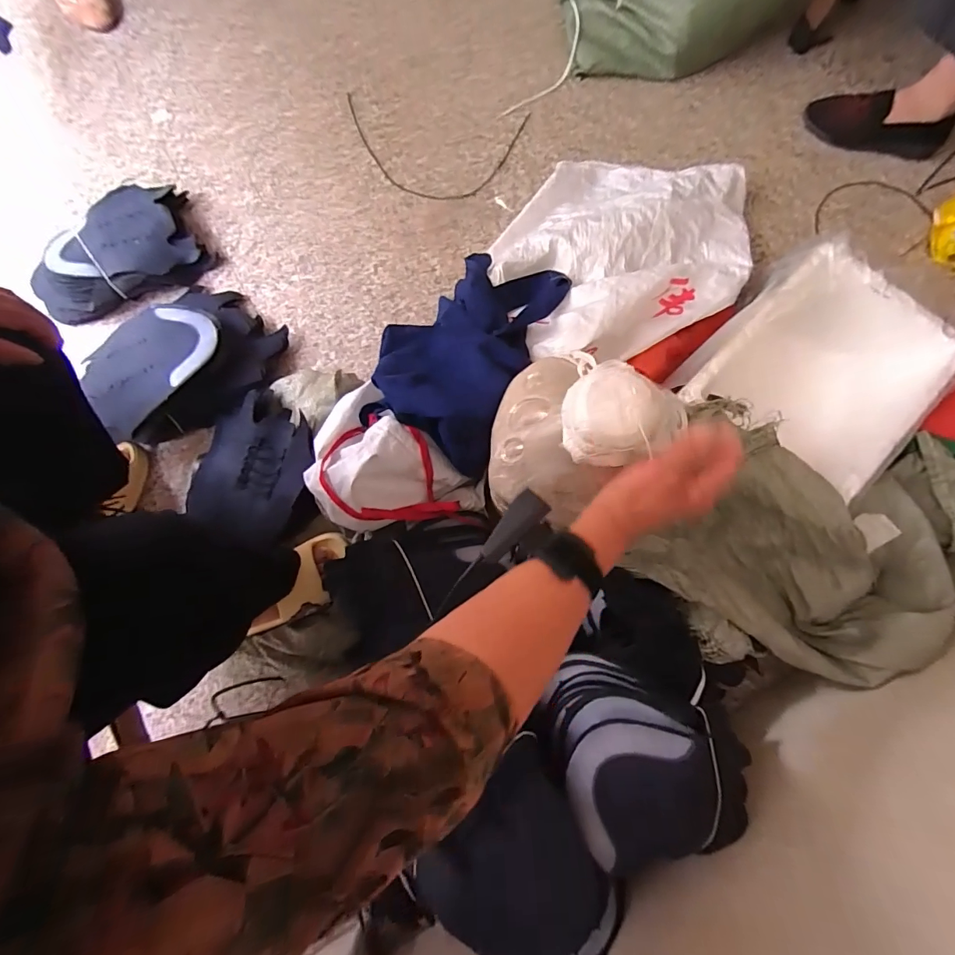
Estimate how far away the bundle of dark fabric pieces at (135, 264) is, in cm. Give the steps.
Endpoints: (30, 285), (188, 225)
Actual span ~ 31.7 cm
Span in pixels = sqrt((188 - 30)**2 + (285 - 225)**2) = 169 px
Focal length ~ 440 px
Depth = focal length * actual span / span in pixels = 440 * 31.7 / 169 = 82.5 cm
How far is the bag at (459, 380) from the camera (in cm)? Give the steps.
Endpoints: (560, 273), (466, 478)
Actual span ~ 34.2 cm
Span in pixels = sqrt((560 - 466)**2 + (478 - 273)**2) = 226 px
Depth = focal length * actual span / span in pixels = 440 * 34.2 / 226 = 66.6 cm
